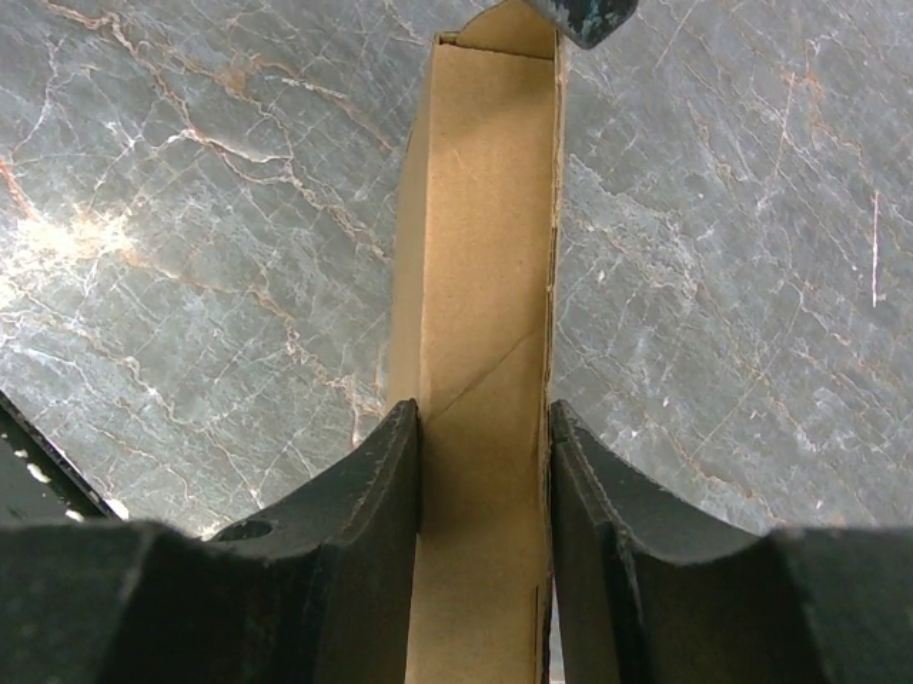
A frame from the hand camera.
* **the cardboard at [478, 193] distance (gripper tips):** 5.2 cm
